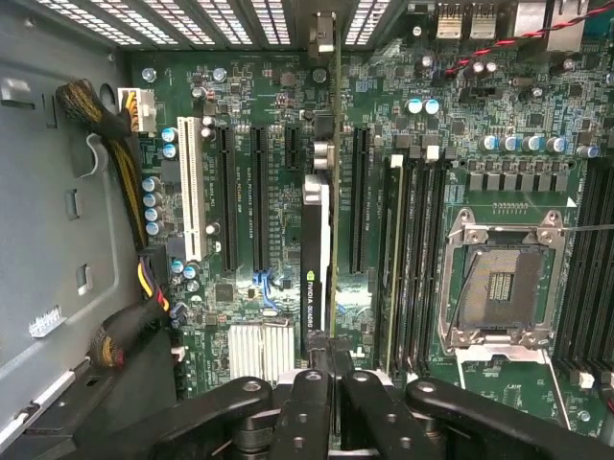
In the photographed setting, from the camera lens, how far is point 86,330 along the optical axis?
0.191m

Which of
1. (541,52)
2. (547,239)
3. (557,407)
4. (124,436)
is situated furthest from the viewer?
(557,407)

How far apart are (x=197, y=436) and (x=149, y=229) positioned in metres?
0.173

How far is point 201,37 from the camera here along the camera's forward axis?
0.191 m

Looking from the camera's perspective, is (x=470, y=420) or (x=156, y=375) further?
(x=156, y=375)

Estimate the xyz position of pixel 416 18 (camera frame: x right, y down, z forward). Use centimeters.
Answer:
(5.9, -11.6, 20.0)

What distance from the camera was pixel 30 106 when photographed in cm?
15.2

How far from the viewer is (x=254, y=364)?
0.835ft

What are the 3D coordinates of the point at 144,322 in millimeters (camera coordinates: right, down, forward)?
(-83, 45, 193)

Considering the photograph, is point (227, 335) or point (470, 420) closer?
point (470, 420)

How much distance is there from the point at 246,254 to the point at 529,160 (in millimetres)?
185

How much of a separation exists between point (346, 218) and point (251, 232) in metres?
0.061

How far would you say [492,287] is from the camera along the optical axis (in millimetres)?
246

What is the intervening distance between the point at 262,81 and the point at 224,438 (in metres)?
0.190

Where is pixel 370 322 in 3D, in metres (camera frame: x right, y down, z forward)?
(0.044, 0.059, 0.254)

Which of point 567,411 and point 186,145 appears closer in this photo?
point 186,145

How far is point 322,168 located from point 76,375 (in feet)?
0.503

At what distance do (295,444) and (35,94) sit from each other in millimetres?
169

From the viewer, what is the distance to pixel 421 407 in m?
0.095

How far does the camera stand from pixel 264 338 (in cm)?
25.2

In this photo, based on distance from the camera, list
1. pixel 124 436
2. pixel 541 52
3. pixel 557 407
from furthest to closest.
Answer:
pixel 557 407 > pixel 541 52 > pixel 124 436

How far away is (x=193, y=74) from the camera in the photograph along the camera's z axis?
0.220m

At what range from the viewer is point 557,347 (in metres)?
0.255
